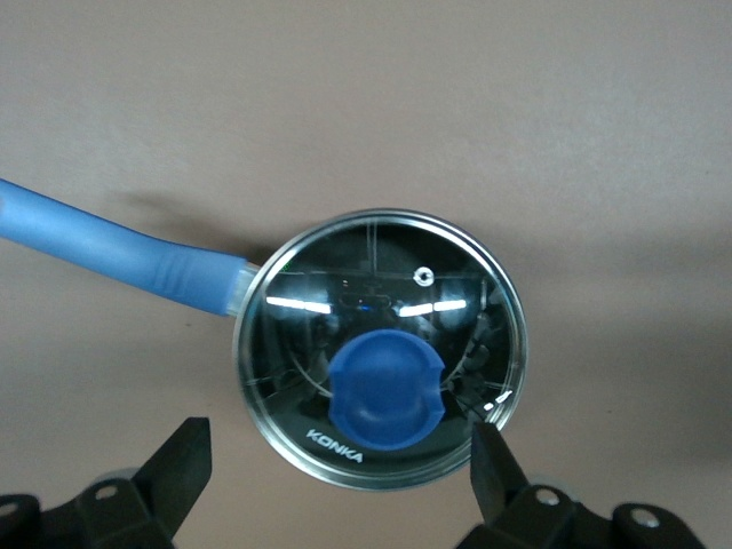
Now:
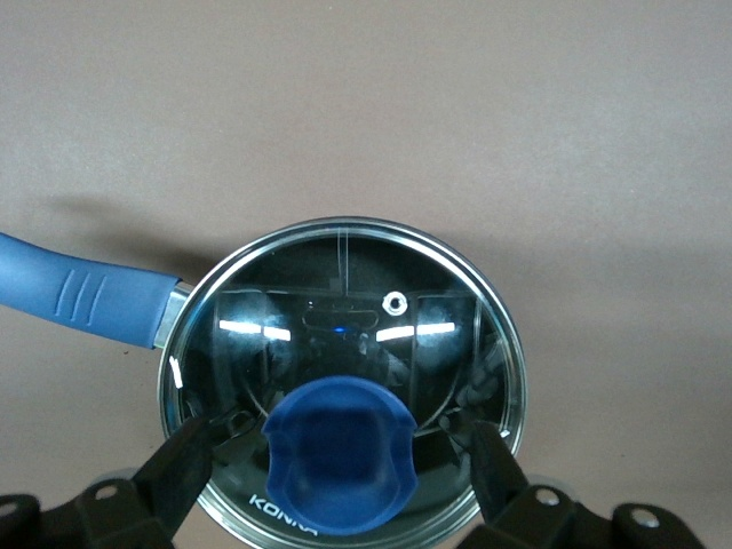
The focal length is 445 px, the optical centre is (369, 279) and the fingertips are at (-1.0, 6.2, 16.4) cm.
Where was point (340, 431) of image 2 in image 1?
[385, 372]
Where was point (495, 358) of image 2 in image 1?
[502, 321]
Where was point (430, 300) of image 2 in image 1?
[445, 279]
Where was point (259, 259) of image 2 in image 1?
[314, 242]
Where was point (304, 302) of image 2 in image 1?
[340, 281]
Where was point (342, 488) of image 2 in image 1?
[386, 415]
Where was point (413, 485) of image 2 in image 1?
[441, 412]
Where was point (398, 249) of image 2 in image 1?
[425, 235]
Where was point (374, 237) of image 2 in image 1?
[406, 225]
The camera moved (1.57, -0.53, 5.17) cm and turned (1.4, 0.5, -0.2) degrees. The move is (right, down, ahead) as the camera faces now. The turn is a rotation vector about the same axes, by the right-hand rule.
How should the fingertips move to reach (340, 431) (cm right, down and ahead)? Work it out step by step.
Match in image 1: (385, 372)
Lens distortion: small
Without the rotation = (385, 372) rotated by (-1.4, -0.5, 0.2) degrees = (381, 383)
Shift in y = 383 - 431 = -48 px
Pixels from centre = 383 - 279 = 104 px
Depth = (focal length * move down - pixels from centre * move ahead) / shift = (445 * (-0.53) - 104 * 5.17) / (-48) = (-235.85 - 537.68) / (-48) = -773.53 / (-48) = 16.1 cm
Right of the camera = (x - centre x) * depth / focal length = (340 - 369) * 16.1 / 445 = -1.0 cm
Down from the camera = (y - centre y) * depth / focal length = (431 - 279) * 16.1 / 445 = 5.5 cm
Offset = (right, down, depth) - fingertips = (-1.0, 5.5, 16.1) - (-1.0, 6.2, 16.4) = (0.0, -0.7, -0.3) cm
Between the fingers? yes
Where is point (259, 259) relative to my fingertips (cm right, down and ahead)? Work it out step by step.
Match in image 1: (314, 242)
Lens distortion: small
Without the rotation = (314, 242) rotated by (-1.4, -0.5, 0.2) degrees = (310, 253)
Shift in x = 310 - 259 = 51 px
Pixels from centre = 310 - 369 = -59 px
Depth = (focal length * move right - pixels from centre * move ahead) / shift = (445 * 1.57 - (-59) * 5.17) / 51 = (698.65 - (-305.03)) / 51 = 1003.68 / 51 = 19.7 cm
Right of the camera = (x - centre x) * depth / focal length = (259 - 369) * 19.7 / 445 = -4.9 cm
Down from the camera = (y - centre y) * depth / focal length = (259 - 279) * 19.7 / 445 = -0.9 cm
Offset = (right, down, depth) - fingertips = (-4.9, -0.9, 19.7) - (-1.0, 6.2, 16.4) = (-3.9, -7.1, 3.3) cm
Between the fingers? no
